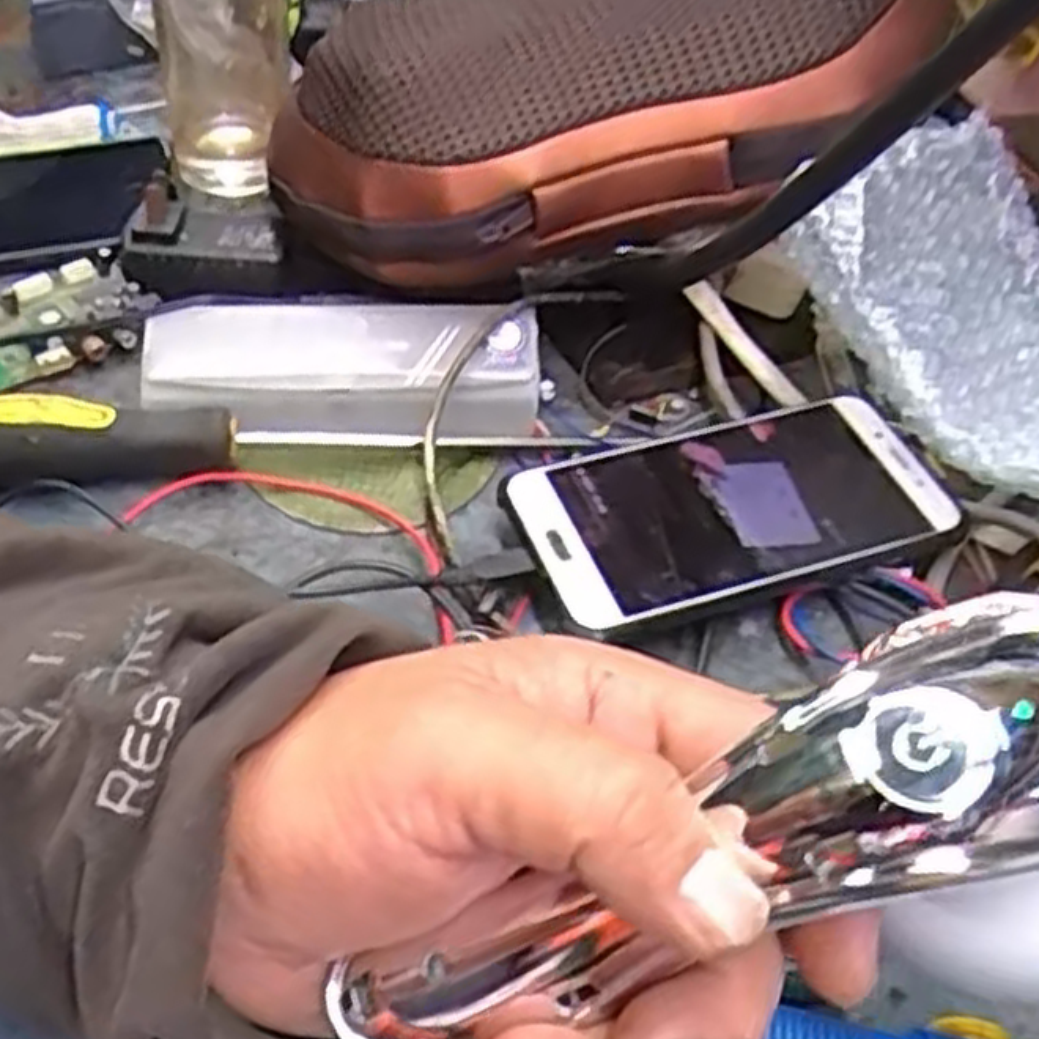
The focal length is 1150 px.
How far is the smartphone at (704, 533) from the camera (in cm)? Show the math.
Edges: (533, 562), (926, 471)
Real size across the view ≈ 14.6 cm
Size in pixels = √((926 - 533)² + (562 - 471)²) = 403 px
Distance = focal length · real size / size in pixels = 1150 · 14.6 / 403 = 41.7 cm
